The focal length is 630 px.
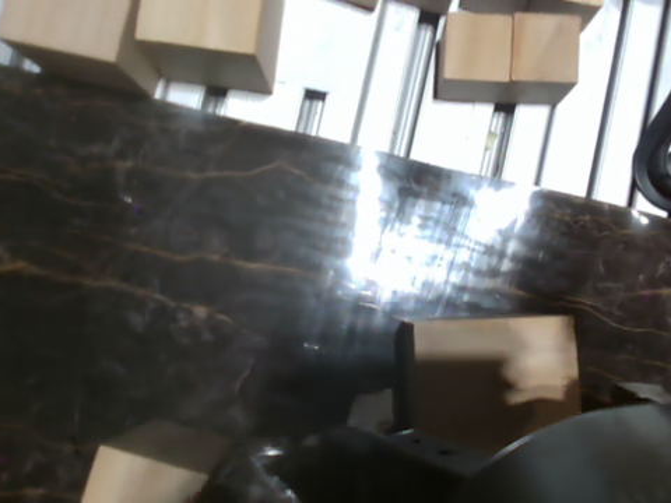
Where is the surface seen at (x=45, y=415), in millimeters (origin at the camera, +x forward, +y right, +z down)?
(287, -125, 71)

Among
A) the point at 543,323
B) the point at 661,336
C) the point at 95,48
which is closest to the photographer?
the point at 543,323

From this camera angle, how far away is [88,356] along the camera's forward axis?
11.39 inches

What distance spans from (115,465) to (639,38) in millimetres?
298

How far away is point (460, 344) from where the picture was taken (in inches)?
9.01

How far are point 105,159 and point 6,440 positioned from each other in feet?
0.42

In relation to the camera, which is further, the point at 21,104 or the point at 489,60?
the point at 21,104

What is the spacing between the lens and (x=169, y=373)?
0.29 metres

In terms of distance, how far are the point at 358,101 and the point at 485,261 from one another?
9.7 centimetres

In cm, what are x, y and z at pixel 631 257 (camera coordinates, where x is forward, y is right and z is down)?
(28.8, 13.9, 0.3)

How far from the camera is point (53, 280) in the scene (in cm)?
29.3

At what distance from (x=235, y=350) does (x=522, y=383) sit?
0.13m

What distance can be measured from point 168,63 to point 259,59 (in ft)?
0.14

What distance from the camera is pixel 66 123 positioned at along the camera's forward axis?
300mm

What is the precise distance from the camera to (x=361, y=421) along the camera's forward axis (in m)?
0.28

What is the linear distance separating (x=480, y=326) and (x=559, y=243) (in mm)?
85

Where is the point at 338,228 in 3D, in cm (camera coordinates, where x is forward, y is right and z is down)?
(29.3, 0.2, -1.1)

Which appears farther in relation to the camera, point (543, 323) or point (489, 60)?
point (489, 60)

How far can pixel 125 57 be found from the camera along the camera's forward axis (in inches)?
10.34

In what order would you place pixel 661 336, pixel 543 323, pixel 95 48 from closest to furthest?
pixel 543 323, pixel 95 48, pixel 661 336

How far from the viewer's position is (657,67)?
0.30m

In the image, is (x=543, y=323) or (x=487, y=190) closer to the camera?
(x=543, y=323)

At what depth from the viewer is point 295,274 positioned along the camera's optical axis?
0.29 meters
